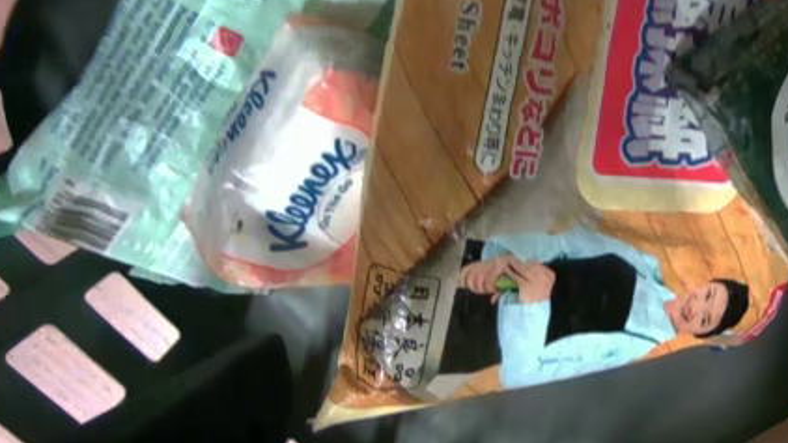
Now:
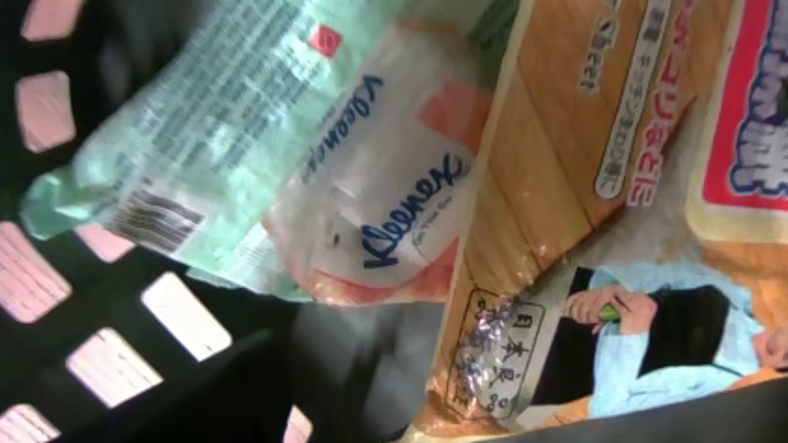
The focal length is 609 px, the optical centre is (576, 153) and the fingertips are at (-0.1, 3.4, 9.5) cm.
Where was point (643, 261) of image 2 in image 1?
[534, 231]
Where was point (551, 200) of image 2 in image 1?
[435, 176]
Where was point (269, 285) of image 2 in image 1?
[202, 277]
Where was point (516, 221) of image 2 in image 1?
[404, 198]
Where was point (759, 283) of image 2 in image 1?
[666, 251]
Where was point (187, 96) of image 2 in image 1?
[100, 100]
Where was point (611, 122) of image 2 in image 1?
[484, 98]
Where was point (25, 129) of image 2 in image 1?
out of view
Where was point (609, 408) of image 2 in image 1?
[522, 376]
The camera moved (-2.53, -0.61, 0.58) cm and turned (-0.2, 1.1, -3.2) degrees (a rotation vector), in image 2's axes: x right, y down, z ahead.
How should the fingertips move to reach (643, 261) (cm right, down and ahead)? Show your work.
In image 1: (534, 231)
Lens distortion: small
Corrected for the turn = (534, 231) rotated by (0.2, -1.1, 3.2) degrees = (518, 226)
Shift in x = 518 - 643 = -125 px
Pixels from centre = 518 - 576 = -58 px
Depth = (focal length * move right - pixels from centre * move ahead) / shift = (609 * (-2.53) - (-58) * 0.58) / (-125) = (-1540.77 - (-33.64)) / (-125) = -1507.13 / (-125) = 12.1 cm
Right of the camera = (x - centre x) * depth / focal length = (643 - 576) * 12.1 / 609 = 1.3 cm
Down from the camera = (y - centre y) * depth / focal length = (261 - 153) * 12.1 / 609 = 2.1 cm
Offset = (right, down, depth) - fingertips = (1.3, 2.1, 12.1) - (-0.1, 3.4, 9.5) = (1.4, -1.3, 2.6) cm
Between the fingers? no
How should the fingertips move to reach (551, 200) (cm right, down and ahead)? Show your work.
In image 1: (435, 176)
Lens distortion: small
Corrected for the turn = (435, 176) rotated by (0.2, -1.1, 3.2) degrees = (422, 166)
Shift in x = 422 - 551 = -129 px
Pixels from centre = 422 - 576 = -154 px
Depth = (focal length * move right - pixels from centre * move ahead) / shift = (609 * (-2.53) - (-154) * 0.58) / (-129) = (-1540.77 - (-89.32)) / (-129) = -1451.45 / (-129) = 11.3 cm
Right of the camera = (x - centre x) * depth / focal length = (551 - 576) * 11.3 / 609 = -0.5 cm
Down from the camera = (y - centre y) * depth / focal length = (200 - 153) * 11.3 / 609 = 0.9 cm
Offset = (right, down, depth) - fingertips = (-0.5, 0.9, 11.3) - (-0.1, 3.4, 9.5) = (-0.4, -2.5, 1.8) cm
Between the fingers? no
